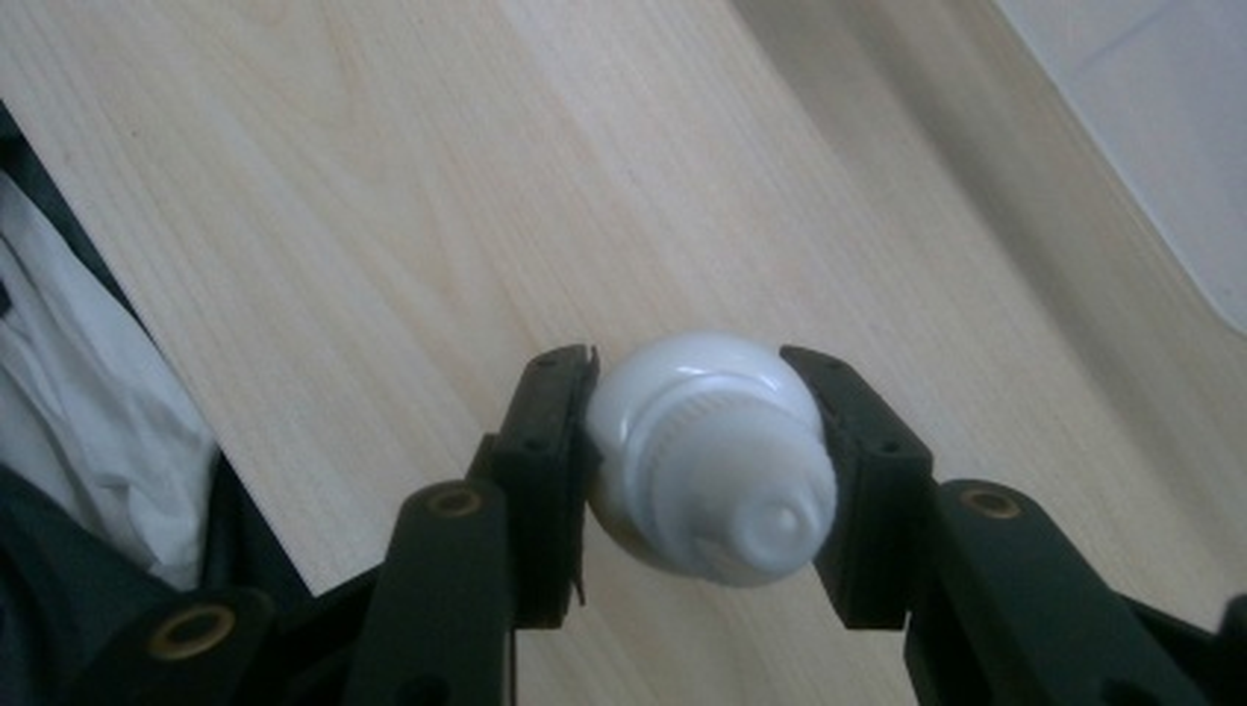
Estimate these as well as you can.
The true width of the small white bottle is 1.0 in.
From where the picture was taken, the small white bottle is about 2.6 in away.
